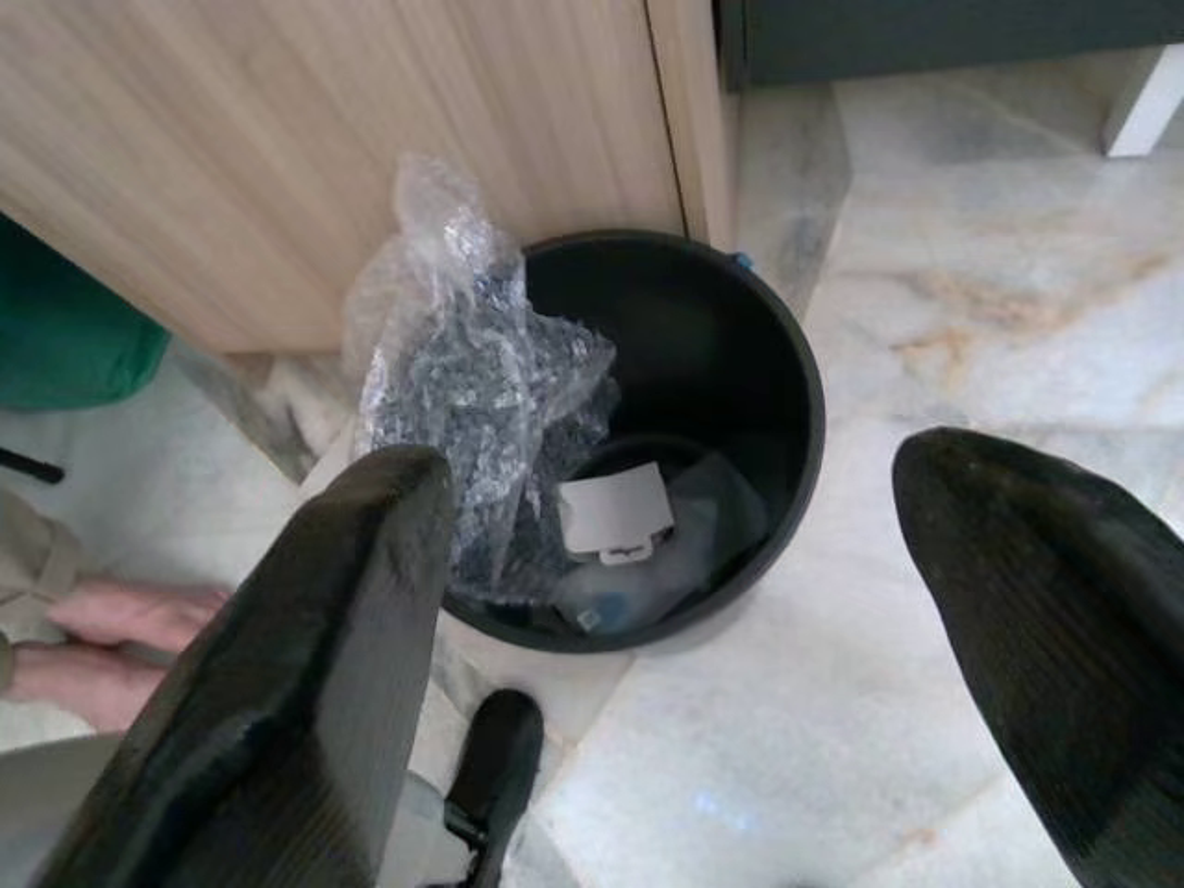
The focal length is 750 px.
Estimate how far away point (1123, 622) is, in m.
0.06
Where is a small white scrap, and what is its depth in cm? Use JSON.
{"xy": [615, 509], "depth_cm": 64.6}
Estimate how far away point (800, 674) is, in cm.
63.2
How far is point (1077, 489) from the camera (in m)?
0.07
